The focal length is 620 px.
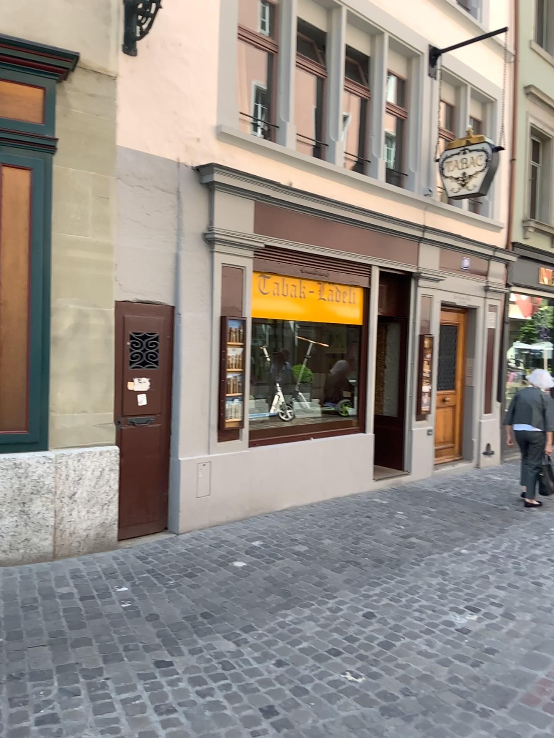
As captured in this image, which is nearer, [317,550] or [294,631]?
[294,631]

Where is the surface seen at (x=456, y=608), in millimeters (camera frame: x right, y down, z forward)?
(1141, 1552, 3955)

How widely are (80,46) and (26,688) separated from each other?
419 cm

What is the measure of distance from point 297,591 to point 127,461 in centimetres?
171

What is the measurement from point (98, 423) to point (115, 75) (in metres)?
2.66

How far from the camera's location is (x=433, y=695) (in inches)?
117

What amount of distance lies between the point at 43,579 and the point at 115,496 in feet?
2.73

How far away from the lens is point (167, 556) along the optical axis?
180 inches

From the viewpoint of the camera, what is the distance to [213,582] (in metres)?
4.12

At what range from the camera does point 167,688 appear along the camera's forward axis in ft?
9.45

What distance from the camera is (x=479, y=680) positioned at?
10.2 ft

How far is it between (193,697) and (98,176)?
3578mm

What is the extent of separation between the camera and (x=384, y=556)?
482 cm

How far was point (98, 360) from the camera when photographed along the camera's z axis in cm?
466

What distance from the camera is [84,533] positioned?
456cm

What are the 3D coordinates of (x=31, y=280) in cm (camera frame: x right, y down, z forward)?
(-173, -61, 432)

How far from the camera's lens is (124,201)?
15.8 feet

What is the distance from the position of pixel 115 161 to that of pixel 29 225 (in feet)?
2.89

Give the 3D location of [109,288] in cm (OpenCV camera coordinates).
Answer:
(-129, -60, 471)
